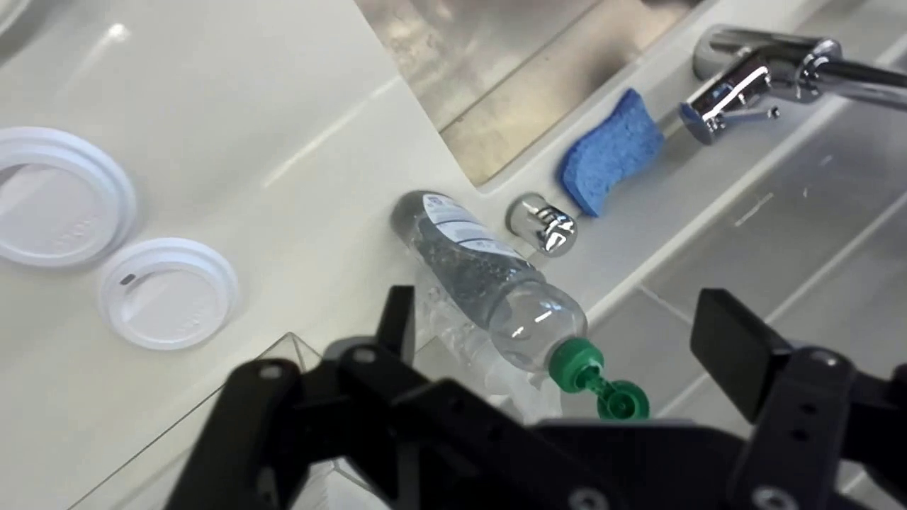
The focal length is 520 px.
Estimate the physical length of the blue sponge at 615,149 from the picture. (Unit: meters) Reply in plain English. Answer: In the real world, the longest dimension of the blue sponge at 615,149 is about 0.11 meters.
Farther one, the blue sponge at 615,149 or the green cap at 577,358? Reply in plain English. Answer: Between the green cap at 577,358 and the blue sponge at 615,149, the one that lies farther from the camera is the blue sponge.
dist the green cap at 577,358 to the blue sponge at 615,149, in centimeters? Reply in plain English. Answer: The green cap at 577,358 and the blue sponge at 615,149 are 28 centimeters apart.
